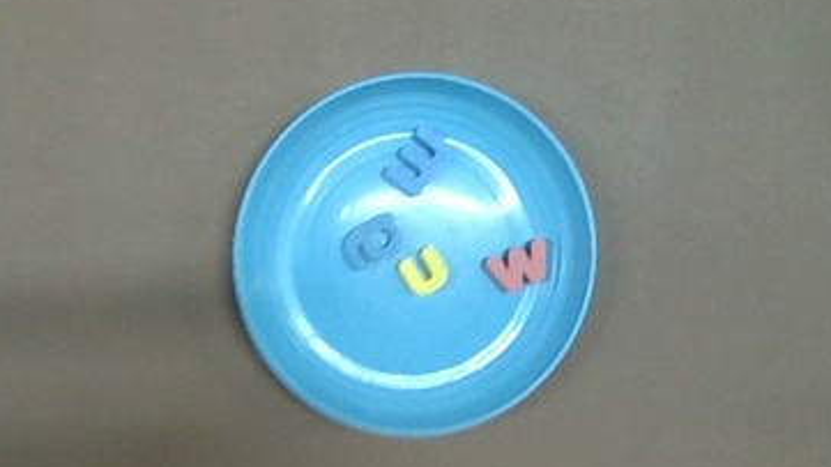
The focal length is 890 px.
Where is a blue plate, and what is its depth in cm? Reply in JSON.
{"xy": [415, 235], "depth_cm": 50.0}
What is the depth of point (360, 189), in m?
0.496
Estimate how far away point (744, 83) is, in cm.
50.1
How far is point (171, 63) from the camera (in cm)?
49.6
